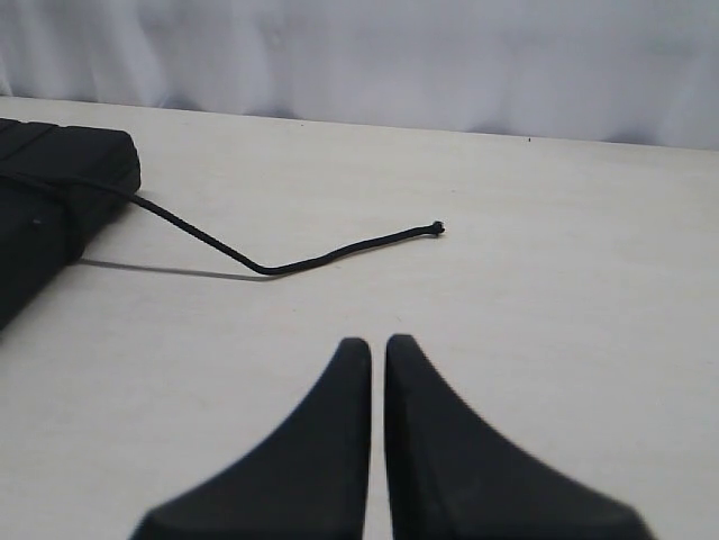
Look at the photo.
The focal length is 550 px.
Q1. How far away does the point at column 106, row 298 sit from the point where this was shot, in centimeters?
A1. 40.7cm.

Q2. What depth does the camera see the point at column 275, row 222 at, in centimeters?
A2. 50.6cm.

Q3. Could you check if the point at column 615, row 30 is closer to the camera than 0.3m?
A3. Nope.

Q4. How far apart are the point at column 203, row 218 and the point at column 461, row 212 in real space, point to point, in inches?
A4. 9.6in.

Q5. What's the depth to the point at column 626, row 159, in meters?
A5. 0.665m.

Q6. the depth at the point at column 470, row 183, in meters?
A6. 0.590m.

